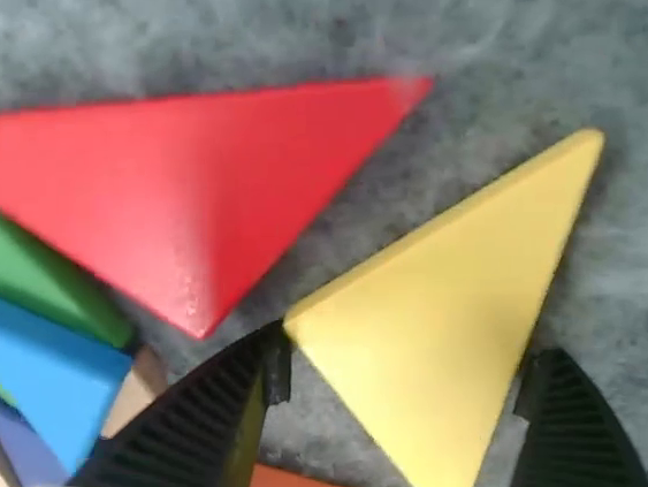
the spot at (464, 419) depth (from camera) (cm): 12
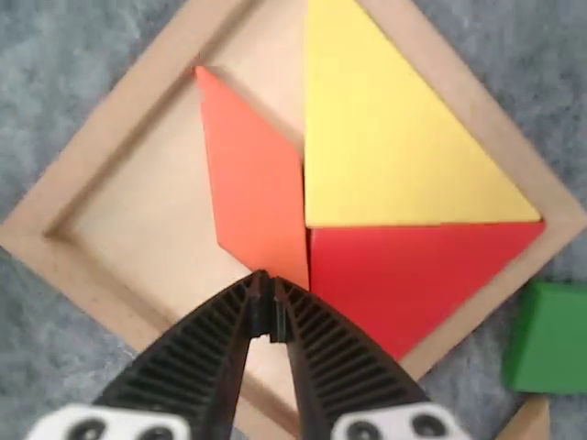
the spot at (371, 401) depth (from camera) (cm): 8
